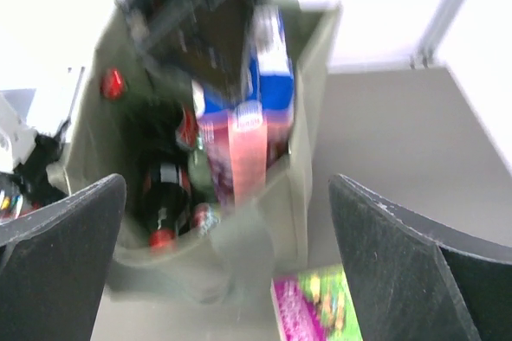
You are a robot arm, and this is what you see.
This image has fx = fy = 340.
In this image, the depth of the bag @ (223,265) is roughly two hundred eighty millimetres.
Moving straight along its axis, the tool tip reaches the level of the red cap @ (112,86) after one hundred seventy-six millimetres.
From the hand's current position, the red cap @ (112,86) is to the left.
